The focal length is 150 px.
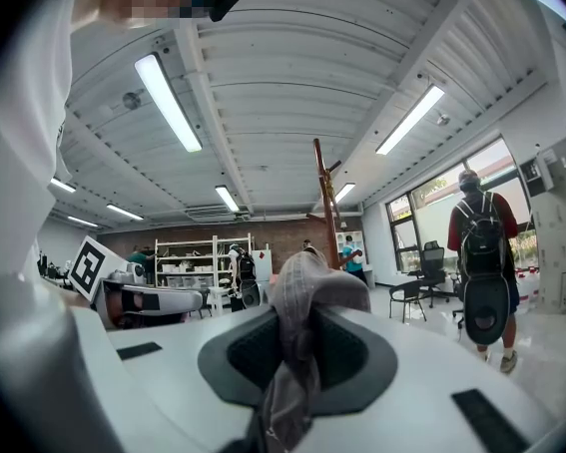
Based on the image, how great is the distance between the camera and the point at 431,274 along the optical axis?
1987 millimetres

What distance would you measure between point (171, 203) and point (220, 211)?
1407 mm

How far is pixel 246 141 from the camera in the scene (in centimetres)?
213.4

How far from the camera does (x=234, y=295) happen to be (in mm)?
2154

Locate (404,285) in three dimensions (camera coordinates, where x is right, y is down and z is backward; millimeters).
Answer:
(1665, 830, -1612)

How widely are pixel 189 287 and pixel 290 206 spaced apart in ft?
12.64

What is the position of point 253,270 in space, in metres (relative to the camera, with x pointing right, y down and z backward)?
(-0.480, 0.699, -2.329)

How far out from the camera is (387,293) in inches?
120.46

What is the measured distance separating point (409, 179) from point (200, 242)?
19.844 ft

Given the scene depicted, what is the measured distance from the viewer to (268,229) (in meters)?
4.93

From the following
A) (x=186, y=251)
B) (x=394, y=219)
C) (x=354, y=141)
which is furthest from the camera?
(x=186, y=251)

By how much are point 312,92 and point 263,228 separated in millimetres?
4020

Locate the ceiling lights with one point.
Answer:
(167, 104)

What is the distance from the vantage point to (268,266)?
4235 millimetres

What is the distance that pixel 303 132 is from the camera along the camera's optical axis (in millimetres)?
2013

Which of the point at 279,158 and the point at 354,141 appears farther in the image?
the point at 279,158

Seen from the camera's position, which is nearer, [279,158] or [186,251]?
[279,158]

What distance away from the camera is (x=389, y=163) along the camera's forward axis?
8.707 feet
